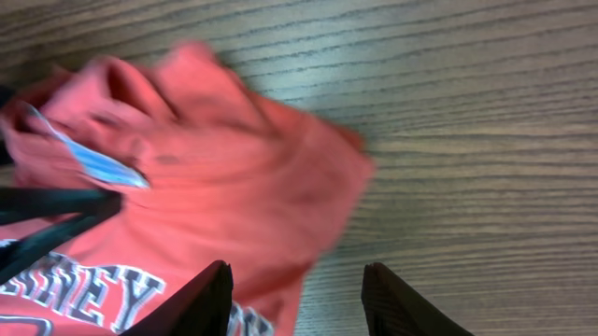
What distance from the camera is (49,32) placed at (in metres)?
0.194

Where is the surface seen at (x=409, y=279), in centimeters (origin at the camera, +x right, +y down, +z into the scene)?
(8.0, 7.9, 21.1)

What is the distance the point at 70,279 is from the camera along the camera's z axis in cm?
21.9

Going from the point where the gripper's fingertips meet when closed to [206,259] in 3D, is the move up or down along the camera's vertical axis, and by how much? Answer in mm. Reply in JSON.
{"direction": "down", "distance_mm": 30}

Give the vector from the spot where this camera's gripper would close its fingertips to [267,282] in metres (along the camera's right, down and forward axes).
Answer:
(-0.020, 0.045, 0.115)

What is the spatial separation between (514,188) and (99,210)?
0.831 ft

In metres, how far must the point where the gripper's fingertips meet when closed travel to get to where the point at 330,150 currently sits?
0.113

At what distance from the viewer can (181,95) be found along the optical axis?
194 millimetres

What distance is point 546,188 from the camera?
0.643ft

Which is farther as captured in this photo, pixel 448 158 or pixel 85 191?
pixel 448 158

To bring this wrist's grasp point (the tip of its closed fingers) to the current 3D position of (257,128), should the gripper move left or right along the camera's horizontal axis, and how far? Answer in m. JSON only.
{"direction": "left", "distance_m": 0.025}

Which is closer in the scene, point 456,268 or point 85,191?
point 85,191

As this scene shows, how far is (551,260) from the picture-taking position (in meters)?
0.204

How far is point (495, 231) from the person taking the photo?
0.664 ft

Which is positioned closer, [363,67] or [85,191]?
[85,191]

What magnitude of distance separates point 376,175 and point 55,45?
22.6 cm

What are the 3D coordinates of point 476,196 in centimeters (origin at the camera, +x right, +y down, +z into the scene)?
(11.9, 2.0, 19.9)

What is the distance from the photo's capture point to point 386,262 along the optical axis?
0.210 m

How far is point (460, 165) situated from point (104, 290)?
0.264m

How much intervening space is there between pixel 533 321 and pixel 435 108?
16.8 centimetres

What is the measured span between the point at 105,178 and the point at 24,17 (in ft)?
0.376

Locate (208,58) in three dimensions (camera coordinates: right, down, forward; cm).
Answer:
(-5.5, -6.8, 19.1)

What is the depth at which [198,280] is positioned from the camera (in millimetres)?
77

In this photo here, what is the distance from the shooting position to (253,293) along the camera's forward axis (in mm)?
210

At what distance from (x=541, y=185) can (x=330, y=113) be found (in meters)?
0.146
